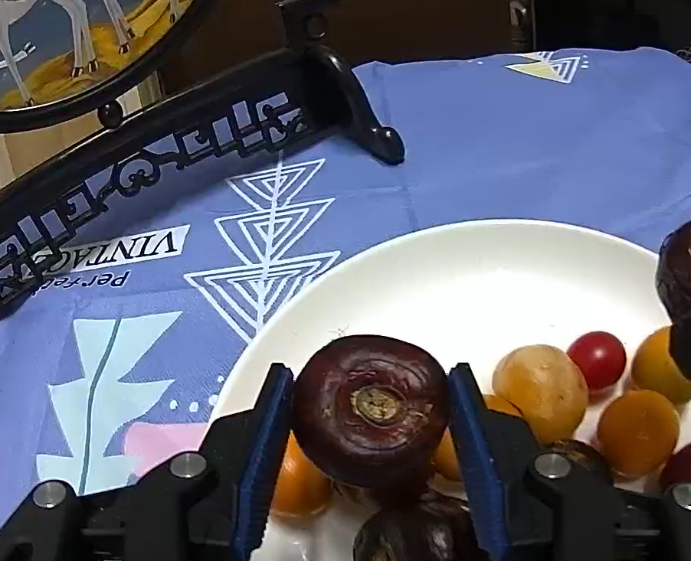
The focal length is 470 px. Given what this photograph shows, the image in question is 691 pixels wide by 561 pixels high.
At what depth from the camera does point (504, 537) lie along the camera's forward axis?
0.066 metres

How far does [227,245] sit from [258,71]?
141mm

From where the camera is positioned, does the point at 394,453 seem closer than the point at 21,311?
Yes

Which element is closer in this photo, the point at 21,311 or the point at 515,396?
the point at 515,396

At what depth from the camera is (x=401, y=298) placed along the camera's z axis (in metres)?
0.242

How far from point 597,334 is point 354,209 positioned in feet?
0.639

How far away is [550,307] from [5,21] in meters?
0.378

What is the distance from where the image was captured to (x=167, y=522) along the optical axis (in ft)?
0.211

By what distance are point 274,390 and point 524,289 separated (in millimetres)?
170

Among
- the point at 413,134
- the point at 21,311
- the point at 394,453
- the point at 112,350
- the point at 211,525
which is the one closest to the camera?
the point at 211,525

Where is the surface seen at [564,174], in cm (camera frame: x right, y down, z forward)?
(16.1, -7.7, 31.5)

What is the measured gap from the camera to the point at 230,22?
926 millimetres

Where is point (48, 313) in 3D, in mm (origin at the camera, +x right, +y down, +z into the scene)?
(-225, 27, 305)

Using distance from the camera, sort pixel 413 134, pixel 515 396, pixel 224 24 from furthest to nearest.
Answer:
pixel 224 24, pixel 413 134, pixel 515 396

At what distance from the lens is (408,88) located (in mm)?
455

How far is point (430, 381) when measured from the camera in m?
0.115

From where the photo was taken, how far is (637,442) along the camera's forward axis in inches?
5.71

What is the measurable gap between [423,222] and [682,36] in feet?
3.448

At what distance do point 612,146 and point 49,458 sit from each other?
458 mm

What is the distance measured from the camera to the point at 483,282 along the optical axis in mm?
242

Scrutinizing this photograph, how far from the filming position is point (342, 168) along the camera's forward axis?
14.72 inches

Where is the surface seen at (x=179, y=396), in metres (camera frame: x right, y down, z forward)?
(-0.090, 0.063, 0.240)

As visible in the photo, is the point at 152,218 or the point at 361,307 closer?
the point at 361,307
